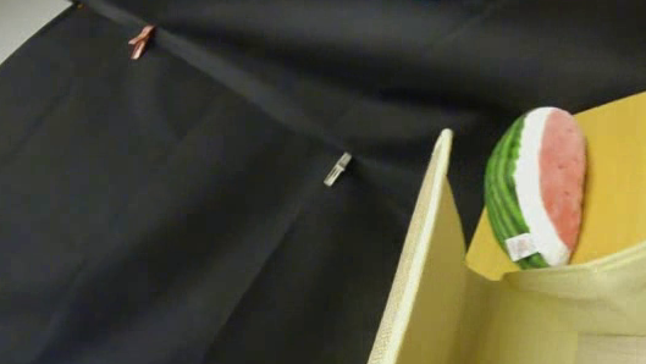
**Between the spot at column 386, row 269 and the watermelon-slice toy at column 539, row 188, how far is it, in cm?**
62.0

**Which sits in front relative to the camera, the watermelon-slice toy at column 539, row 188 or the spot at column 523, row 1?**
watermelon-slice toy at column 539, row 188

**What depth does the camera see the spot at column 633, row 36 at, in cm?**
48.6

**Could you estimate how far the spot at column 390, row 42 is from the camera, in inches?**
31.0

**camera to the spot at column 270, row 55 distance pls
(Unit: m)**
0.959

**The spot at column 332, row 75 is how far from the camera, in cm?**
92.9

